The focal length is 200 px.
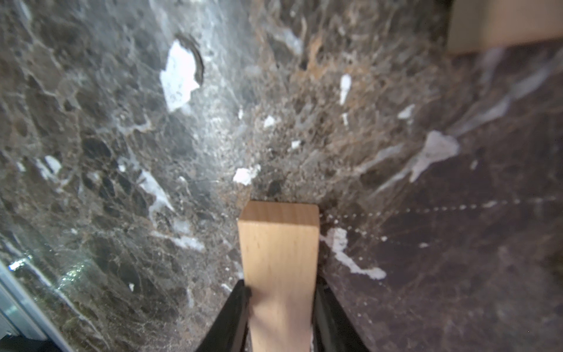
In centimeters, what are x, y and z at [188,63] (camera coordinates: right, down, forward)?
(-3.0, -3.5, 6.6)

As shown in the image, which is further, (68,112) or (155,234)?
(155,234)

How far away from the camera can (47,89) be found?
0.252ft

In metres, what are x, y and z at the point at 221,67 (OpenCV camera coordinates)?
(-0.019, -0.033, 0.065)

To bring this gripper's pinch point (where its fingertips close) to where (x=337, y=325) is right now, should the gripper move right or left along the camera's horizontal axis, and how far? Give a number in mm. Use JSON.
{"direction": "right", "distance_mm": 19}

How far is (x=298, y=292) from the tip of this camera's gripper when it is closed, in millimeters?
17

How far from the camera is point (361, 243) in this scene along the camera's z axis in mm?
84

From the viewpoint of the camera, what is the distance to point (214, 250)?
3.89 inches

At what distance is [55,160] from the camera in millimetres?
91

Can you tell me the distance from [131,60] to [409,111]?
9.4 cm

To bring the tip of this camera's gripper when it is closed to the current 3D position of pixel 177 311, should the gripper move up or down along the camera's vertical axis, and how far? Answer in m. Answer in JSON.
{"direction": "down", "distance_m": 0.029}

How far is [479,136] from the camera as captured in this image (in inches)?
2.41

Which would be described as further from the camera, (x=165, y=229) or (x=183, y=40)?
(x=165, y=229)

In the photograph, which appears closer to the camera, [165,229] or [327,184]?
[327,184]

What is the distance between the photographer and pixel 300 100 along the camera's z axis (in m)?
0.07

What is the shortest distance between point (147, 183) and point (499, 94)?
129mm

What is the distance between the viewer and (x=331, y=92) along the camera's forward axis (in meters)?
0.06

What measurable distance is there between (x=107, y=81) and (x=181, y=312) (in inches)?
4.91

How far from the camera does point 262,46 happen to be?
61 mm

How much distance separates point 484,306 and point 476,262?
1.01 inches

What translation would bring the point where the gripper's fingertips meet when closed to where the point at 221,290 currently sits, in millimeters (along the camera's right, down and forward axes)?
(-33, 9, 15)

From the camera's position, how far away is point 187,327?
0.431ft

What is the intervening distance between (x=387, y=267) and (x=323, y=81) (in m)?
0.08

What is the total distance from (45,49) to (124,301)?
0.14 meters

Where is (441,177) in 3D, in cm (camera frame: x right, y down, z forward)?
(5.6, 0.0, 6.8)
